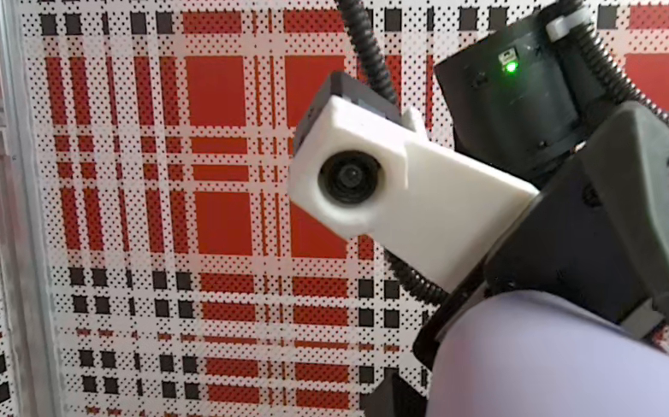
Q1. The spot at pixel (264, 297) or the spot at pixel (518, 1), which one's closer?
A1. The spot at pixel (518, 1)

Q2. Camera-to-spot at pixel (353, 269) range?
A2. 673 mm

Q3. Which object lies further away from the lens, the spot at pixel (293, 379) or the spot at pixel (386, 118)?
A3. The spot at pixel (293, 379)

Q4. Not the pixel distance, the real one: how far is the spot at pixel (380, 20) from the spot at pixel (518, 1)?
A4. 144 mm

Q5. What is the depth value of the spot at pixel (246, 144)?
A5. 685 mm

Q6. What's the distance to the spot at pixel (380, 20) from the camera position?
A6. 631 mm

